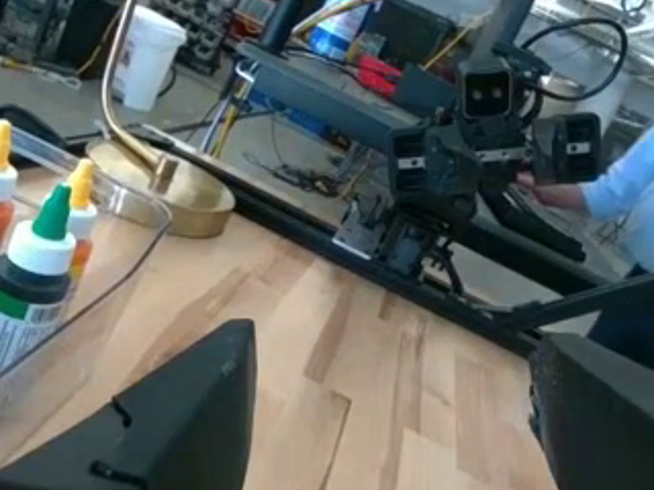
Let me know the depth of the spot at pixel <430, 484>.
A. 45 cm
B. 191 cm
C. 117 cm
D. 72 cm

A

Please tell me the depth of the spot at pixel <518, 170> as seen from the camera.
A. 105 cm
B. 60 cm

B

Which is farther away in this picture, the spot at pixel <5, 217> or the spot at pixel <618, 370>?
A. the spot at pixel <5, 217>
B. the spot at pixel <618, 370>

A

